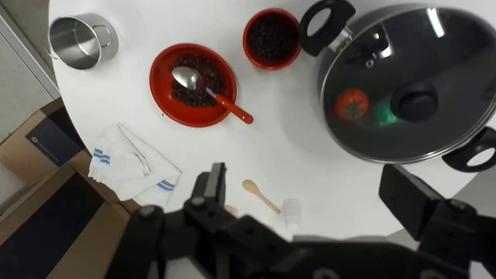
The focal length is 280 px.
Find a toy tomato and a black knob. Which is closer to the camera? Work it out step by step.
Toy tomato: at (352, 100), depth ≈ 50.6 cm
Black knob: at (414, 100), depth ≈ 38.7 cm
Comparison: 38.7 < 50.6
Answer: black knob
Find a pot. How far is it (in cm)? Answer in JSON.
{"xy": [83, 40], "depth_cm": 54.2}
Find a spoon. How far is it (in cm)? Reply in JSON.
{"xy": [186, 74], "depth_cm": 54.2}
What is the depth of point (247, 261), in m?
0.086
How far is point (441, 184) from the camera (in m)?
0.616
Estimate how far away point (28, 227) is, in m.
0.800
